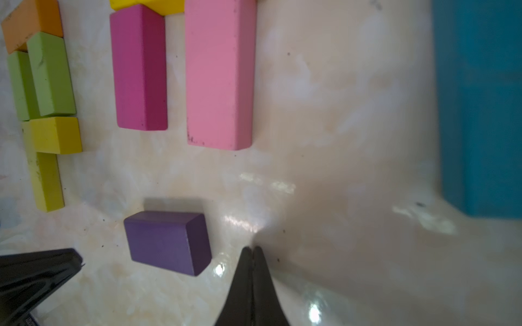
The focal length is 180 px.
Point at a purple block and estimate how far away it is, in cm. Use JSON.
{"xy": [167, 238], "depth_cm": 10.1}
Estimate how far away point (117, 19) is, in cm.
10.1
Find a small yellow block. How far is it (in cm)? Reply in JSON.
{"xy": [55, 130], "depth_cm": 15.4}
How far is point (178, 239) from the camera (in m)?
0.099
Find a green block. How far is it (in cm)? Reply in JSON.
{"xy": [46, 45], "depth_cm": 14.8}
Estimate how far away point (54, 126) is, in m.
0.154
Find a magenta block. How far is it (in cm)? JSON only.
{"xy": [136, 24], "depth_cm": 9.6}
